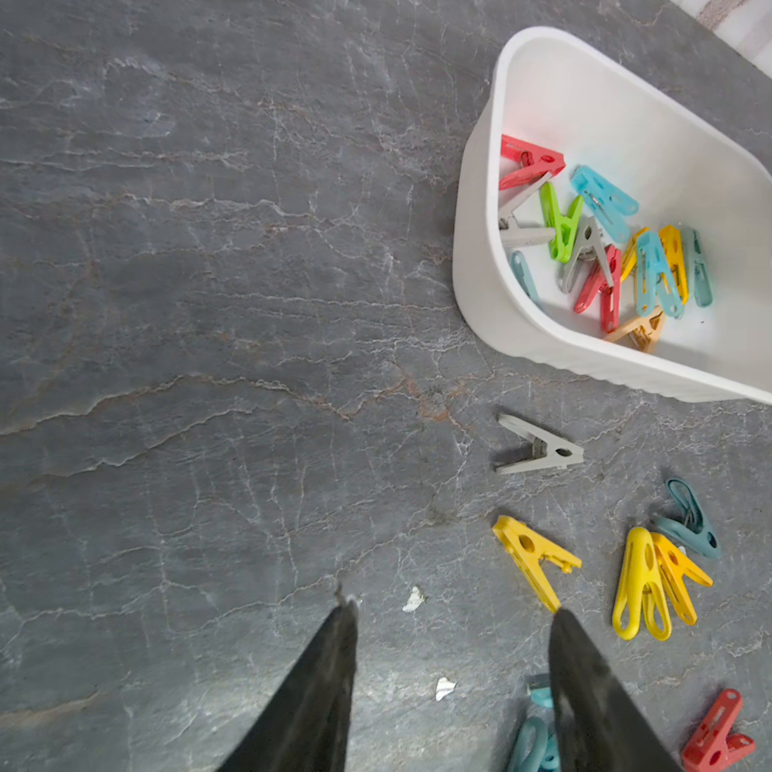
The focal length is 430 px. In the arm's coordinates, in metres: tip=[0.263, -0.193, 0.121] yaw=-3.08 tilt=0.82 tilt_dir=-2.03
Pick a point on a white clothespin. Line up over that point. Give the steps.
White clothespin: pixel (556, 451)
Spot straight below the gripper: (331, 556)
Offset right in the picture ≈ 0.122 m
Offset up in the picture ≈ 0.045 m
Picture right, in the arm's axes = (cos(yaw), sin(yaw)) = (cos(-3.08), sin(-3.08)) = (-0.998, -0.062)
Picture up, in the arm's axes = (-sin(yaw), cos(yaw)) = (0.062, -0.998)
Move = offset right · picture right + offset up · picture up = 0.122 · (-0.998, -0.062) + 0.045 · (0.062, -0.998) = (-0.119, -0.052) m
Target = tip + move = (0.263, -0.193) + (-0.119, -0.052) = (0.144, -0.245) m
Length of the move = √((-0.119)² + (-0.052)²) = 0.130 m
Lined up before the move (within 0.02 m)? 0.130 ≥ 0.02, so no
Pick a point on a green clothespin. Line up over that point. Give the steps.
Green clothespin: pixel (564, 226)
Spot straight below the gripper: (331, 556)
Offset right in the picture ≈ 0.135 m
Offset up in the picture ≈ 0.180 m
Picture right, in the arm's axes = (cos(yaw), sin(yaw)) = (cos(-3.08), sin(-3.08)) = (-0.998, -0.062)
Picture up, in the arm's axes = (-sin(yaw), cos(yaw)) = (0.062, -0.998)
Move = offset right · picture right + offset up · picture up = 0.135 · (-0.998, -0.062) + 0.180 · (0.062, -0.998) = (-0.124, -0.188) m
Target = tip + move = (0.263, -0.193) + (-0.124, -0.188) = (0.139, -0.381) m
Length of the move = √((-0.124)² + (-0.188)²) = 0.225 m
Lined up before the move (within 0.02 m)? 0.225 ≥ 0.02, so no
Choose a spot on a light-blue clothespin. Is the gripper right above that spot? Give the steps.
Light-blue clothespin: pixel (612, 204)
Spot straight below the gripper: (331, 556)
Offset right in the picture ≈ 0.176 m
Offset up in the picture ≈ 0.205 m
Picture right, in the arm's axes = (cos(yaw), sin(yaw)) = (cos(-3.08), sin(-3.08)) = (-0.998, -0.062)
Picture up, in the arm's axes = (-sin(yaw), cos(yaw)) = (0.062, -0.998)
Move = offset right · picture right + offset up · picture up = 0.176 · (-0.998, -0.062) + 0.205 · (0.062, -0.998) = (-0.163, -0.216) m
Target = tip + move = (0.263, -0.193) + (-0.163, -0.216) = (0.100, -0.409) m
Length of the move = √((-0.163)² + (-0.216)²) = 0.271 m
Lined up (within 0.02 m)? 0.271 ≥ 0.02, so no
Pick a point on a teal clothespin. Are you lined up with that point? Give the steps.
Teal clothespin: pixel (697, 275)
Spot straight below the gripper: (331, 556)
Offset right in the picture ≈ 0.268 m
Offset up in the picture ≈ 0.176 m
Picture right, in the arm's axes = (cos(yaw), sin(yaw)) = (cos(-3.08), sin(-3.08)) = (-0.998, -0.062)
Picture up, in the arm's axes = (-sin(yaw), cos(yaw)) = (0.062, -0.998)
Move = offset right · picture right + offset up · picture up = 0.268 · (-0.998, -0.062) + 0.176 · (0.062, -0.998) = (-0.257, -0.192) m
Target = tip + move = (0.263, -0.193) + (-0.257, -0.192) = (0.006, -0.385) m
Length of the move = √((-0.257)² + (-0.192)²) = 0.321 m
Lined up (within 0.02 m)? 0.321 ≥ 0.02, so no
